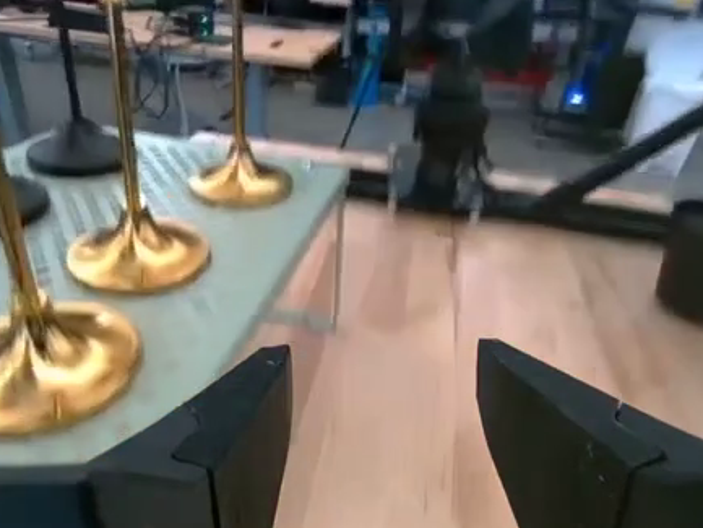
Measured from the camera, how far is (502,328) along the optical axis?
0.49 meters

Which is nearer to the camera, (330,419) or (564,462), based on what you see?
(564,462)

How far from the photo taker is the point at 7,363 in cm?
16.9

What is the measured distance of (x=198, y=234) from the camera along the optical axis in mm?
268

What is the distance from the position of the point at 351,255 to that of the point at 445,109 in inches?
8.53

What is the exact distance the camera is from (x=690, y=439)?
0.214 feet

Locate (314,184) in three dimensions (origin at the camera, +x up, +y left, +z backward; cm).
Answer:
(5.3, 2.5, -35.4)

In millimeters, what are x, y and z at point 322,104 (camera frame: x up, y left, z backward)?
(619, 115, -2057)

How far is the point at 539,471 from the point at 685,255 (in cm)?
52.3

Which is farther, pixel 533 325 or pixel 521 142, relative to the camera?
pixel 521 142

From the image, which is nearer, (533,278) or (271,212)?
(271,212)

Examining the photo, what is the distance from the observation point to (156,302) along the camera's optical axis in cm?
22.4

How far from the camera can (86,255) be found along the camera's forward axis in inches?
9.34

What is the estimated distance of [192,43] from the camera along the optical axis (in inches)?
75.15

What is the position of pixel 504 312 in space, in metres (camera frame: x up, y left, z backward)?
(-0.047, -0.148, -0.513)

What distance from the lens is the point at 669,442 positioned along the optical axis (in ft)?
0.21

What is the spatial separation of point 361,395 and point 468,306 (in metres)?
0.17

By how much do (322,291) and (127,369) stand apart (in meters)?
0.34

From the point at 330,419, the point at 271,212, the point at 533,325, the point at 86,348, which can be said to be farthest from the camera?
the point at 533,325

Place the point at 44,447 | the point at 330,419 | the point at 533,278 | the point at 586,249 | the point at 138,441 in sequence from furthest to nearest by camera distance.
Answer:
the point at 586,249, the point at 533,278, the point at 330,419, the point at 44,447, the point at 138,441

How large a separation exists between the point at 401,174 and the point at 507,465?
2.151 ft

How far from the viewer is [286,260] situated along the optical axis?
0.27m

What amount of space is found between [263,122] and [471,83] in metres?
1.84
